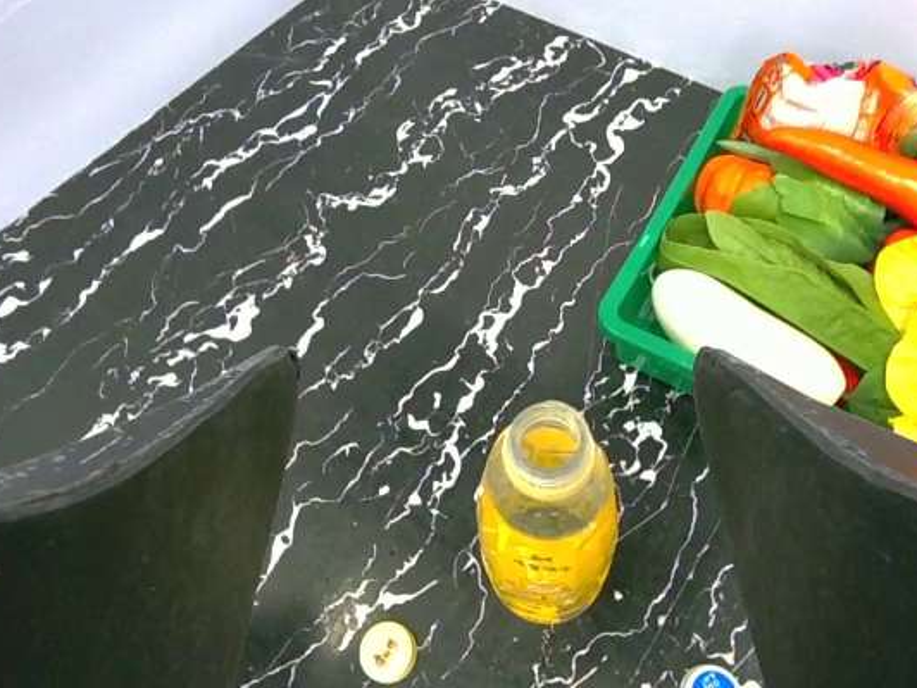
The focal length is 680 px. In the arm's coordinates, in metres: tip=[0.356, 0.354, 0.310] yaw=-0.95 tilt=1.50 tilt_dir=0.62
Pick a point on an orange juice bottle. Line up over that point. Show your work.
Orange juice bottle: at (547, 506)
Spot straight below the gripper: (522, 507)
Error right in the picture ≈ 0.009 m
Error up in the picture ≈ 0.000 m
Picture right, in the arm's axes = (cos(yaw), sin(yaw)) = (cos(-0.95), sin(-0.95)) = (0.582, -0.813)
Picture up, in the arm's axes = (-sin(yaw), cos(yaw)) = (0.813, 0.582)
Move = error right · picture right + error up · picture up = 0.009 · (0.582, -0.813) + 0.000 · (0.813, 0.582) = (0.005, -0.007) m
New position = tip + move = (0.356, 0.354) + (0.005, -0.007) = (0.361, 0.347) m
Length of the move = √(0.005² + (-0.007)²) = 0.009 m
Lined up already (within 0.02 m)? 0.009 < 0.02, so yes
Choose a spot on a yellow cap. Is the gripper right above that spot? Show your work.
Yellow cap: at (386, 649)
Spot straight below the gripper: (522, 507)
Error right in the picture ≈ -0.084 m
Error up in the picture ≈ -0.018 m
Picture right, in the arm's axes = (cos(yaw), sin(yaw)) = (cos(-0.95), sin(-0.95)) = (0.582, -0.813)
Picture up, in the arm's axes = (-sin(yaw), cos(yaw)) = (0.813, 0.582)
Move = error right · picture right + error up · picture up = -0.084 · (0.582, -0.813) + (-0.018) · (0.813, 0.582) = (-0.064, 0.058) m
New position = tip + move = (0.356, 0.354) + (-0.064, 0.058) = (0.292, 0.412) m
Length of the move = √((-0.064)² + 0.058²) = 0.086 m
Lined up (within 0.02 m)? 0.086 ≥ 0.02, so no
